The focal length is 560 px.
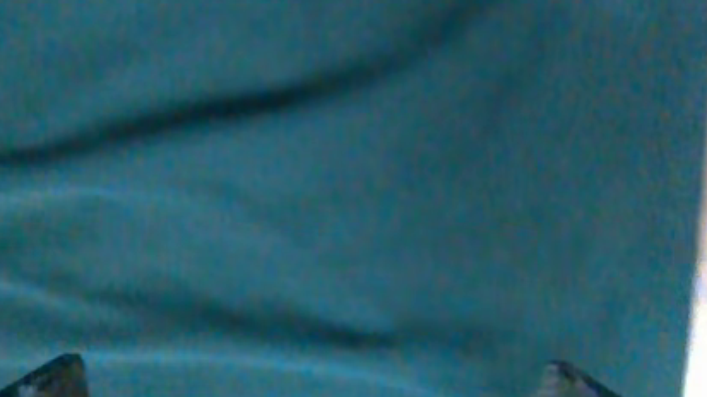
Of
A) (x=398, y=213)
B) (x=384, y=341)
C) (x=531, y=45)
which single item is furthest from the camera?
(x=384, y=341)

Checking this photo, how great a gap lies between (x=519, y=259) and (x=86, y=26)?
22.0cm

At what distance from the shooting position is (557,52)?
228 millimetres

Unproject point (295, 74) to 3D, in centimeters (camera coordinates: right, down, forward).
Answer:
(-2.6, -5.4, 24.0)

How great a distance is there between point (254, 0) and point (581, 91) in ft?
0.460

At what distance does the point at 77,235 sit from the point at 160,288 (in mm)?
50

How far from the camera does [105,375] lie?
0.308m

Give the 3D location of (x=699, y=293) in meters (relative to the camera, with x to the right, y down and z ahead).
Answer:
(0.153, 0.042, 0.256)

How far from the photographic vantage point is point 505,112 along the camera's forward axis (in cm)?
23.8

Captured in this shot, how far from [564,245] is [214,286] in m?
0.169

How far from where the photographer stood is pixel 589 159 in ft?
0.791

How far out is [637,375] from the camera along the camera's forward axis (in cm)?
27.3

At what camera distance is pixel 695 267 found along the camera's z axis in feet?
0.825

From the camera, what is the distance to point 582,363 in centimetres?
27.5

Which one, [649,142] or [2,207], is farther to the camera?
[2,207]

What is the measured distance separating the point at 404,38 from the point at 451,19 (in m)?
0.020

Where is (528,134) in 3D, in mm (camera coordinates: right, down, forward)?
(73, -27, 241)

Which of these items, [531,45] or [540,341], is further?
[540,341]

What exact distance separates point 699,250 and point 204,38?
0.233 metres

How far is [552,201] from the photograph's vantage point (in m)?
0.249

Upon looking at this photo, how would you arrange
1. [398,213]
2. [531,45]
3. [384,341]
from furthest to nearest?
1. [384,341]
2. [398,213]
3. [531,45]

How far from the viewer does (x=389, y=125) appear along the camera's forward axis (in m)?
0.245

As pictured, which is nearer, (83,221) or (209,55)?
(209,55)
